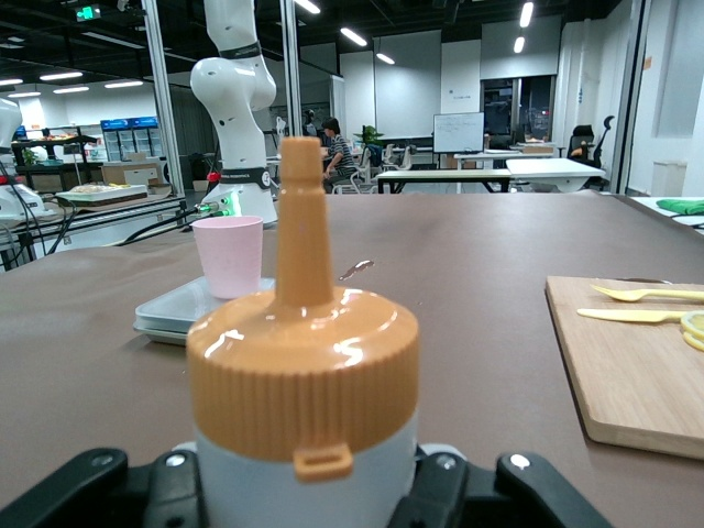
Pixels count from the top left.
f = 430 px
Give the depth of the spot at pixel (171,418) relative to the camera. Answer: 33 cm.
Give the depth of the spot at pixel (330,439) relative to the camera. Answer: 8 cm.
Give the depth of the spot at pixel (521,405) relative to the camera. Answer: 33 cm.
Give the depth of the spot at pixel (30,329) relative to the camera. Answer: 50 cm.
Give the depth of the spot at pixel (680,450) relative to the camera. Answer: 26 cm.
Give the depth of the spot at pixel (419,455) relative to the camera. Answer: 12 cm.
